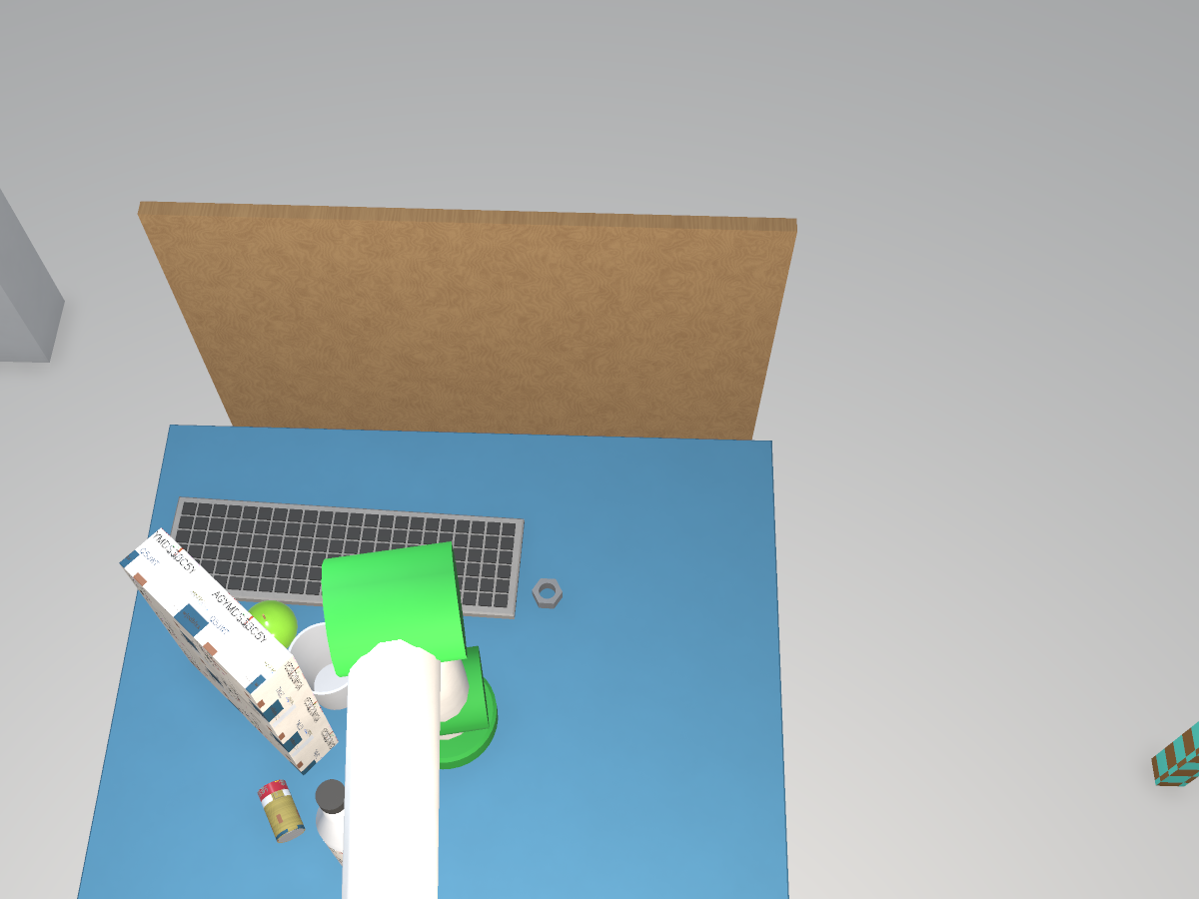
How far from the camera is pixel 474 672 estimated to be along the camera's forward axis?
1526 mm

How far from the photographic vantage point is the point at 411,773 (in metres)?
1.04

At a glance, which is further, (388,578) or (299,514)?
(299,514)

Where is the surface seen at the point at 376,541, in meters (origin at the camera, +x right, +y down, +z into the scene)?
(-0.275, 0.114, 1.735)

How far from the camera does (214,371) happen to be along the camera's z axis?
2032 mm

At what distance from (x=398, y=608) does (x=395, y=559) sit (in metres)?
0.04

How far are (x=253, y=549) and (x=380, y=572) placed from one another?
2.335 ft

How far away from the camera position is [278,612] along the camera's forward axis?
1645 mm

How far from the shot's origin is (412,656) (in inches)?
41.60

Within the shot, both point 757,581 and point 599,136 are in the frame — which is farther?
point 599,136

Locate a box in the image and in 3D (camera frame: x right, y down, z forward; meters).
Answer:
(232,649), at (-0.358, 0.195, 1.374)

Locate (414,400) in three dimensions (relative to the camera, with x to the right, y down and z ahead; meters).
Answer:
(-0.275, -0.073, 2.091)

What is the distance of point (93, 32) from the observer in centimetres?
312.1

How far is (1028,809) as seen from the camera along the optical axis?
232.2 cm

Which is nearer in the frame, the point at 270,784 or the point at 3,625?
the point at 270,784

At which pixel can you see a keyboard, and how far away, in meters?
[308, 534], 1.735 meters

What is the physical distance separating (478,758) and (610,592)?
0.26 m

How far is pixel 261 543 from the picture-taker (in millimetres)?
1729

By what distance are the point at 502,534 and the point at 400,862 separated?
2.454 feet
